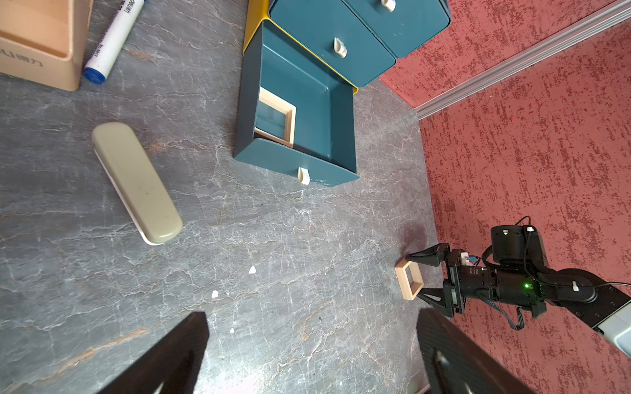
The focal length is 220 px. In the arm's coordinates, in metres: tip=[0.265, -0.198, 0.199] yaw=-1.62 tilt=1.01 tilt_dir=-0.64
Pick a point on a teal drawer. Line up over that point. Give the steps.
Teal drawer: pixel (316, 21)
Spot straight below the gripper: (192, 292)
Error right in the picture ≈ 0.069 m
Error up in the picture ≈ 0.303 m
Picture right, in the arm's axes = (cos(yaw), sin(yaw)) = (cos(-1.62), sin(-1.62)) = (-0.049, -0.999)
Picture up, in the arm's axes = (-sin(yaw), cos(yaw)) = (0.999, -0.049)
Move = error right × picture right + error up × picture up = 0.069 × (-0.049, -0.999) + 0.303 × (0.999, -0.049) = (0.299, -0.084) m
New position = tip + move = (0.265, -0.198) + (0.299, -0.084) = (0.564, -0.282) m
Distance to move = √(0.299² + (-0.084)²) = 0.311 m
Lined up to begin with (within 0.02 m)? 0.311 ≥ 0.02, so no
